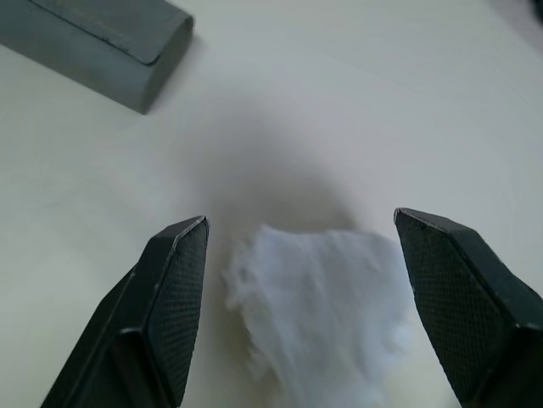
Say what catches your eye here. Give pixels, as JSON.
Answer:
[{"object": "tissue", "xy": [326, 303]}]

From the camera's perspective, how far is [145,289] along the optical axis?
0.205 feet

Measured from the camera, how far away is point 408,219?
0.307 feet

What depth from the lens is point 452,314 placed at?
70 millimetres

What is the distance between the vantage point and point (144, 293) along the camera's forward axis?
6.2cm

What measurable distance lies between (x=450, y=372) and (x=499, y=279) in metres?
0.025

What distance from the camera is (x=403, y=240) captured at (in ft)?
0.320

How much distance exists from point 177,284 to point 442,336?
60 millimetres

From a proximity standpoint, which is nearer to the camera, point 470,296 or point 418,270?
point 470,296

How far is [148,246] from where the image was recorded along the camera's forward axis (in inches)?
2.85

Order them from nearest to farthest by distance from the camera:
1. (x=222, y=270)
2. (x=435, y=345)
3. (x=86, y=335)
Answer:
1. (x=86, y=335)
2. (x=435, y=345)
3. (x=222, y=270)

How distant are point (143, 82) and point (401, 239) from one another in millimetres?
118

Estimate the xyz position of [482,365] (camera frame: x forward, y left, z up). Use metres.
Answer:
(0.062, -0.040, -0.030)

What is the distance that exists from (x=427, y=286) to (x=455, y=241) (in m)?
0.017

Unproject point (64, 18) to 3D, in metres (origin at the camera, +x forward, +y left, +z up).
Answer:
(0.131, 0.080, 0.073)

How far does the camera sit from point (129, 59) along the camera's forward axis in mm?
136

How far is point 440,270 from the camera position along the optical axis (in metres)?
0.075

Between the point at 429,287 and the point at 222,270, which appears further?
the point at 222,270
